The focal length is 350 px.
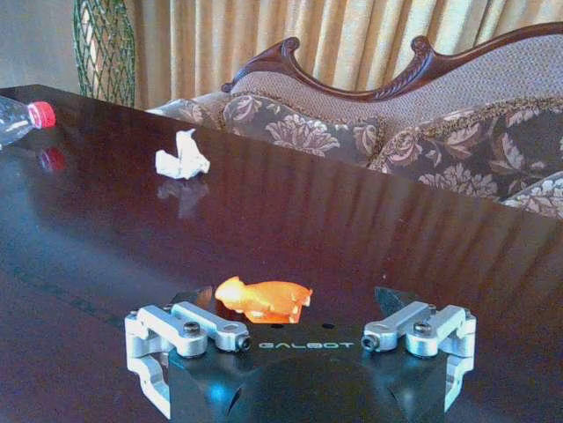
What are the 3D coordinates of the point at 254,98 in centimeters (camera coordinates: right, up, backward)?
(-10.0, 50.0, -148.6)

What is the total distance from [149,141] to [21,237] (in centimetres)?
23.7

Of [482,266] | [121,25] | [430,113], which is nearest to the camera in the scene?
[482,266]

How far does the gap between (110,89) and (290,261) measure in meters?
2.16

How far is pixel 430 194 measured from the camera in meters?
0.43

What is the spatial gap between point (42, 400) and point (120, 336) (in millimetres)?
48

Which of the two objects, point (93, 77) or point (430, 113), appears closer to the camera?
point (430, 113)

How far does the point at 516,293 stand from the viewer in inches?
11.15

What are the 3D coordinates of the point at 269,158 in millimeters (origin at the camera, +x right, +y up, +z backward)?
(-11, 77, -478)

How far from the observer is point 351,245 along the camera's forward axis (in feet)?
1.05

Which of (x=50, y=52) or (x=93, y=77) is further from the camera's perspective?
(x=50, y=52)

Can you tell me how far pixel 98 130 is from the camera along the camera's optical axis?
50.1 centimetres

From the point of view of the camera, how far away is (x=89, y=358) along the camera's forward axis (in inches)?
7.88

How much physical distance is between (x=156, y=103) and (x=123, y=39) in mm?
732

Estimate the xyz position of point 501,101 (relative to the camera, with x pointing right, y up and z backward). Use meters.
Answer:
(0.769, 0.385, -1.171)

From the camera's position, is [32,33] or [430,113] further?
[32,33]

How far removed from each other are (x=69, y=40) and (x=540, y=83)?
282.1cm

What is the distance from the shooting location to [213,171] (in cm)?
42.3

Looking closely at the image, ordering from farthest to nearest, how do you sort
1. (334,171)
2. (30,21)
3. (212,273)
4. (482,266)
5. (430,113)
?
(30,21), (430,113), (334,171), (482,266), (212,273)

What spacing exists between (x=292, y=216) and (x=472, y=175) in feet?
3.62

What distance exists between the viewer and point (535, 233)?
37.5 centimetres

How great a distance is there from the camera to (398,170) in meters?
1.29

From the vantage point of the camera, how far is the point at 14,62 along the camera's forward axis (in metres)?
2.17
